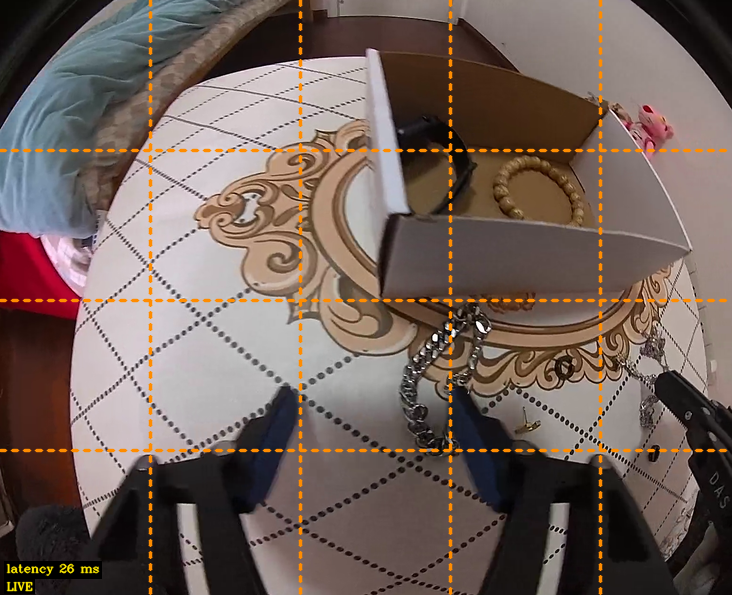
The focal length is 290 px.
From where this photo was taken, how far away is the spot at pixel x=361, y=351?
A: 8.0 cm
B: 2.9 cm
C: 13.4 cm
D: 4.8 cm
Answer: C
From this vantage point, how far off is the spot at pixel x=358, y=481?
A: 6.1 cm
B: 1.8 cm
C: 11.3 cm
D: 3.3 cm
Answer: C
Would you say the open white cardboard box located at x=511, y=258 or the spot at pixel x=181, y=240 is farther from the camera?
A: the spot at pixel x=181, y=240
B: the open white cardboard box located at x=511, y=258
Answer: A
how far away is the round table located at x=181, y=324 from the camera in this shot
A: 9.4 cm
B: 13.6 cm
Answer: B
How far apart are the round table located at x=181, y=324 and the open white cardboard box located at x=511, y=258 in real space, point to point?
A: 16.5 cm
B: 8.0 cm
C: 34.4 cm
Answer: A
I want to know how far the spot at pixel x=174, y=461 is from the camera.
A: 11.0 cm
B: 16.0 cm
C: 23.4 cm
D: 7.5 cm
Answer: A
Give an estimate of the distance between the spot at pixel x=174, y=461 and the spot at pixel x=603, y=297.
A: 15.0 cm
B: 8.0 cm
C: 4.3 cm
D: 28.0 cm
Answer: D
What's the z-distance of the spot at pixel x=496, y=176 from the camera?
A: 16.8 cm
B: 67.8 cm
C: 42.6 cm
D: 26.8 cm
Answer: A
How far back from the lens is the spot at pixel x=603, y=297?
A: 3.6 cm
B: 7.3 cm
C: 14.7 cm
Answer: C
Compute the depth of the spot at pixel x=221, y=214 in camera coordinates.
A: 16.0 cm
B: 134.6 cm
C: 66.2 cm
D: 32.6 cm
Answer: A
